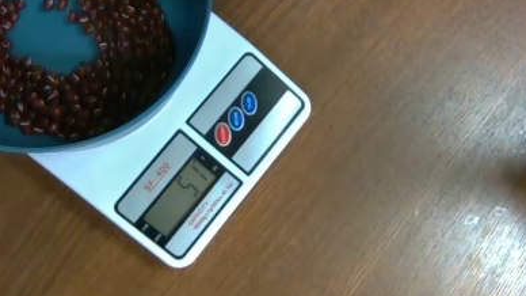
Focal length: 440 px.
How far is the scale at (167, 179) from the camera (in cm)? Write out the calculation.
Real size ≈ 15.2 cm
Edges: (105, 216), (246, 40)
Apparent size = √((246 - 105)² + (216 - 40)²) = 226 px
Depth = focal length × real size / apparent size = 440 × 15.2 / 226 = 29.6 cm
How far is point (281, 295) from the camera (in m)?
0.31
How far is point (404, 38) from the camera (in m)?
0.35
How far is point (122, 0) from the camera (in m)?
0.27
